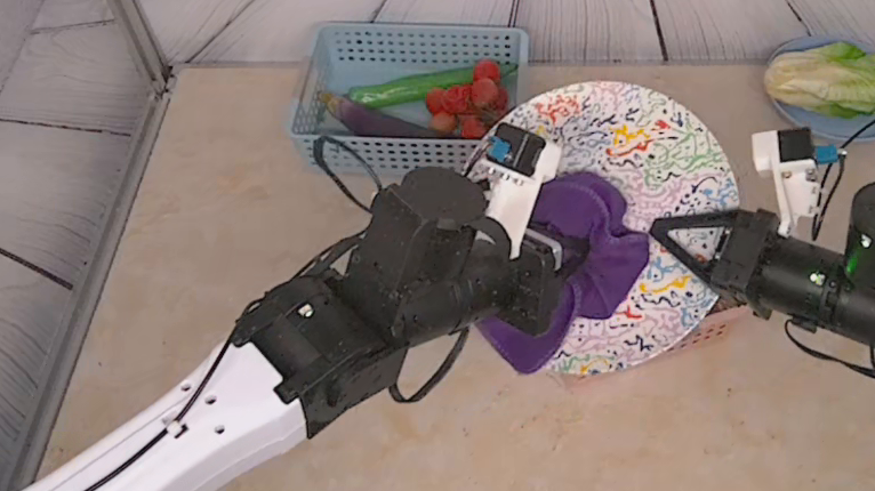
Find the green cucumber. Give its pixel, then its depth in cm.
(482, 73), 116.9 cm
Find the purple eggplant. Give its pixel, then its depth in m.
(361, 115), 1.161 m
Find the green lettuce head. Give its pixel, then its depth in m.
(847, 80), 1.131 m
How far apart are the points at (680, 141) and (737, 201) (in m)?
0.073
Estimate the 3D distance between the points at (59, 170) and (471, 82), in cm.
50.4
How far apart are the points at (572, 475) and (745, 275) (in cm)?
36.8
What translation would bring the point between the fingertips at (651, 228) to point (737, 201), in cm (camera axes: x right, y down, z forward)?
6.6, -2.4, -1.6
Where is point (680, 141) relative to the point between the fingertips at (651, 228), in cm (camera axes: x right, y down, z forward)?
2.8, -7.2, 2.4
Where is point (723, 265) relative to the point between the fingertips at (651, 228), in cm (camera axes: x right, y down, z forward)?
3.9, 1.7, -8.2
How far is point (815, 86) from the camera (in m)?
1.132
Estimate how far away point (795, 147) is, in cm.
67.6
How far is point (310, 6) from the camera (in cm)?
119.4
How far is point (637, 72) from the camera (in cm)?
124.7
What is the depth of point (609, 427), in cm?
90.1
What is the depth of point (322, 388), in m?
0.494
